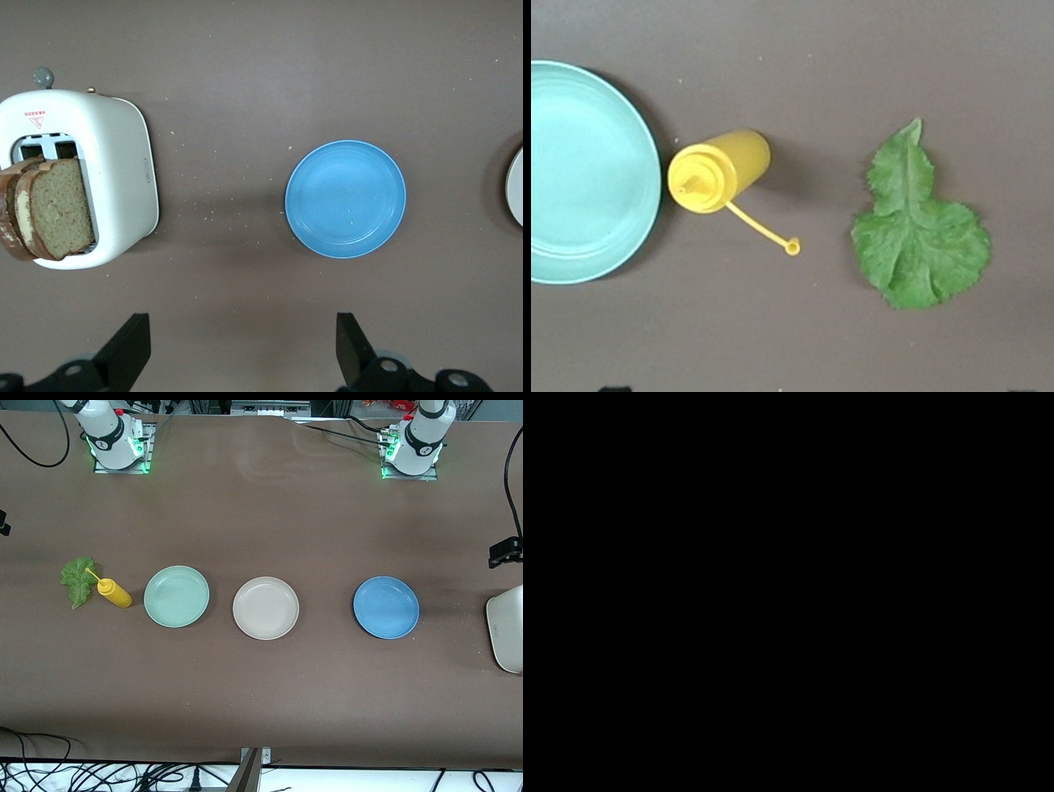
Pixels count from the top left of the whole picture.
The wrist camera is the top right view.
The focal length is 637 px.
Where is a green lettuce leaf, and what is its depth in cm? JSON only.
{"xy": [916, 230], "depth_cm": 56.1}
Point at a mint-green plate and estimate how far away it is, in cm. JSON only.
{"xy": [549, 174], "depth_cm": 56.8}
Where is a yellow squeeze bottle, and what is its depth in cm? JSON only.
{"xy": [720, 174], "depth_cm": 41.9}
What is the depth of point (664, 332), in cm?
59.7
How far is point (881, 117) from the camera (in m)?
0.56
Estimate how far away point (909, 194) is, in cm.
55.4
